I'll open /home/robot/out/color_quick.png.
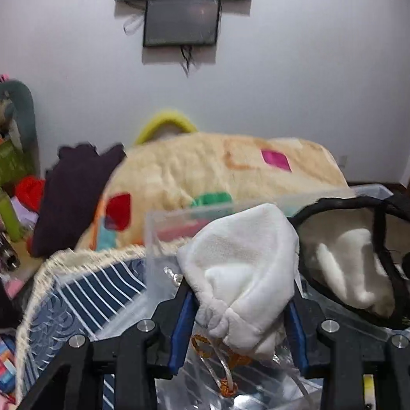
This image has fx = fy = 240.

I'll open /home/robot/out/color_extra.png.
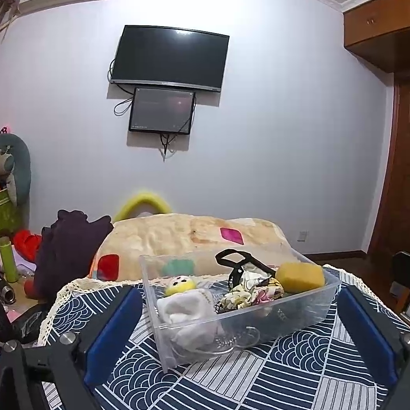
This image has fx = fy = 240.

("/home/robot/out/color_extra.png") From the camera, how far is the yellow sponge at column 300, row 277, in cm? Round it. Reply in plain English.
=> Looking through the camera, the yellow sponge at column 300, row 277 is about 29 centimeters away.
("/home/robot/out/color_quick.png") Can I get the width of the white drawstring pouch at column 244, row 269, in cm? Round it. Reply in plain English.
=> Edge to edge, the white drawstring pouch at column 244, row 269 spans 4 centimeters.
